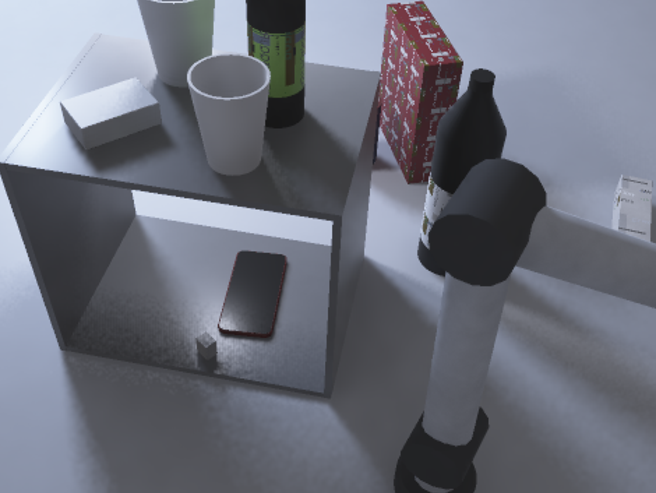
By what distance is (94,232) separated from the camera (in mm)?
1073

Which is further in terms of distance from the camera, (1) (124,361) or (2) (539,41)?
(2) (539,41)

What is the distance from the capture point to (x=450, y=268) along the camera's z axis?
629mm

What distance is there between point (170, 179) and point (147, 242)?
0.39 meters

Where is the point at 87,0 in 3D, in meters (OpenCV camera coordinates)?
(-0.505, -0.515, 1.691)

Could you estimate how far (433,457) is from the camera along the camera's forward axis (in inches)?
31.89

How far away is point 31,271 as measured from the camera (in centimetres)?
114.1

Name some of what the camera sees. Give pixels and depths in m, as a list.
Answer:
- box (416, 85): 1.193 m
- phone (253, 295): 1.100 m
- cup (230, 118): 0.759 m

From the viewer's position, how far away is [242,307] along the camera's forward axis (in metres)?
1.08

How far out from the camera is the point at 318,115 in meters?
0.90

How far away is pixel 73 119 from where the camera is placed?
0.83 m

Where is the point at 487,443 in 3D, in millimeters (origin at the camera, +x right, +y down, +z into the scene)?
(195, 240, 965)

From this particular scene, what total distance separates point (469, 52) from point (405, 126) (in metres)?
0.41

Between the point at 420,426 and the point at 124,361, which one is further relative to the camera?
the point at 124,361

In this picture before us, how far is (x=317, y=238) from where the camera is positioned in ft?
3.97

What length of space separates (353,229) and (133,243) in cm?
39.6

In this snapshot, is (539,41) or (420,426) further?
(539,41)

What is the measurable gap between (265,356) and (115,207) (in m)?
0.31
